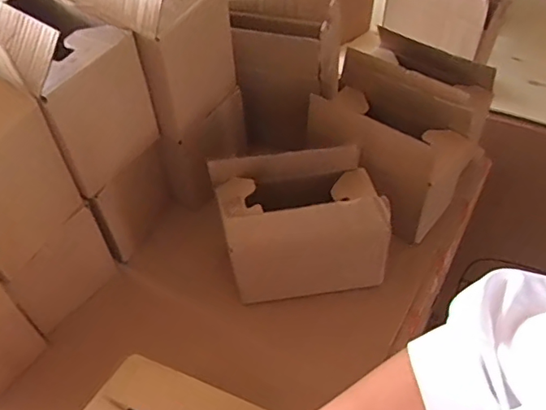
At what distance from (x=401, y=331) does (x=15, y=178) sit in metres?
0.499

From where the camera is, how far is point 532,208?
1060 mm

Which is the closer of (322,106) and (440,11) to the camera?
(322,106)

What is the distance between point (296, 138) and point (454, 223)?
28.7cm

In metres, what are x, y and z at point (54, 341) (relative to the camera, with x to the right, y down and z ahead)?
(-0.295, 0.183, 0.706)

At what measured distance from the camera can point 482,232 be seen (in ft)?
3.724

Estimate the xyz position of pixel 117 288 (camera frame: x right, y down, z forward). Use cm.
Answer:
(-22.5, 12.1, 76.3)

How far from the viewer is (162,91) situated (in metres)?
0.653

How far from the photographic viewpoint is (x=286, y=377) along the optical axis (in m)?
0.635

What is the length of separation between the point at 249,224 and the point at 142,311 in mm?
226

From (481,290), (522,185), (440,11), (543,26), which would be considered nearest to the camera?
(481,290)

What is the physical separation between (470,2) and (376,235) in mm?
471

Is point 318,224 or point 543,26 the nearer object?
point 318,224

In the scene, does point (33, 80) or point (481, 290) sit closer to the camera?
point (481, 290)

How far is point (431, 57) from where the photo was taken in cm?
79.2

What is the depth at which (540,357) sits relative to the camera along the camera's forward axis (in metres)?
0.366

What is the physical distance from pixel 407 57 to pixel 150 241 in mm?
482

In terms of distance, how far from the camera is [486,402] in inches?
15.23

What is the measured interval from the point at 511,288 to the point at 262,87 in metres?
0.522

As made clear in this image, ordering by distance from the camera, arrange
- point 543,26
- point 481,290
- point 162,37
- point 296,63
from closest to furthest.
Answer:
point 481,290, point 162,37, point 296,63, point 543,26

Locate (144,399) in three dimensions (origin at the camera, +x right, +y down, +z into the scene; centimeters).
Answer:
(-12.3, 18.6, 50.0)

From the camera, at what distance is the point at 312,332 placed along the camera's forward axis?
680mm

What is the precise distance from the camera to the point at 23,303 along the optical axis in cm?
63.3
